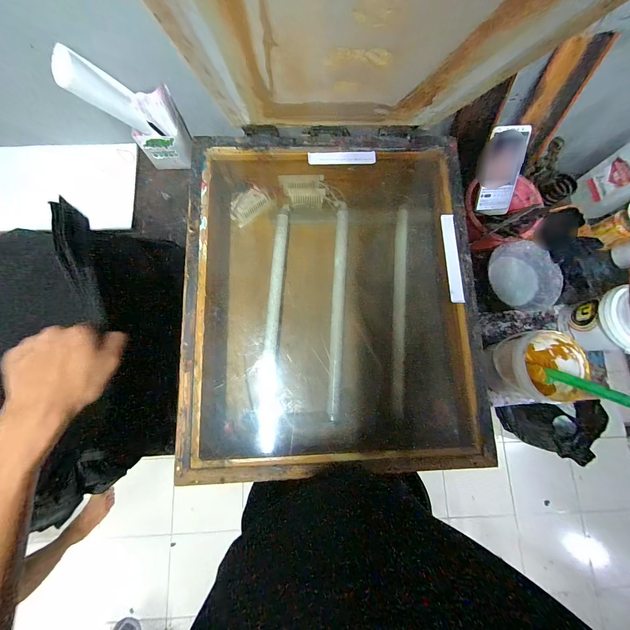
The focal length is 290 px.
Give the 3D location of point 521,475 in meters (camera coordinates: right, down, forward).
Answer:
(0.910, 0.707, 1.261)

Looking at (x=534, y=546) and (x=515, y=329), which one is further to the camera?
(x=534, y=546)

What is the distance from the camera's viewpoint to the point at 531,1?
0.209m

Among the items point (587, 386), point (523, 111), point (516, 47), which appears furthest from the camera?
point (523, 111)

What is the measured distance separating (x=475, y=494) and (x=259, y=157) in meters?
1.509

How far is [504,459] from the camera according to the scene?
1298 millimetres

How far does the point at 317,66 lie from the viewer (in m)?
0.301

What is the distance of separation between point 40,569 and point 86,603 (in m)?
0.224

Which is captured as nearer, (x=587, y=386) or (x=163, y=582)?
(x=587, y=386)

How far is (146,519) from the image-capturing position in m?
1.287

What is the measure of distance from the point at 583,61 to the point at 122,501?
6.530 ft

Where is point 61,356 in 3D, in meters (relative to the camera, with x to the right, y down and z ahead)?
(-0.255, 0.042, 0.288)

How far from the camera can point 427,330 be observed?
1.806 ft

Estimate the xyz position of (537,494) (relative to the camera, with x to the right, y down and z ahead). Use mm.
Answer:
(962, 774, 1236)

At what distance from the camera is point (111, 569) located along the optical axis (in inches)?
46.18

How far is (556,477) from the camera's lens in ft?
3.843

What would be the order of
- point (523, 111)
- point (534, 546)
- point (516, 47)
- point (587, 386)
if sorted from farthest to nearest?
point (534, 546), point (523, 111), point (587, 386), point (516, 47)

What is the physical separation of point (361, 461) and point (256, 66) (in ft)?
1.697

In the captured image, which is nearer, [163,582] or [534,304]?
[534,304]

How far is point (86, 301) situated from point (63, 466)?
11.35 inches

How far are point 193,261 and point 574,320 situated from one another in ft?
2.524

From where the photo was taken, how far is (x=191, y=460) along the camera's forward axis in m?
0.438

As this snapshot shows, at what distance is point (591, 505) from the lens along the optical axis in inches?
43.20
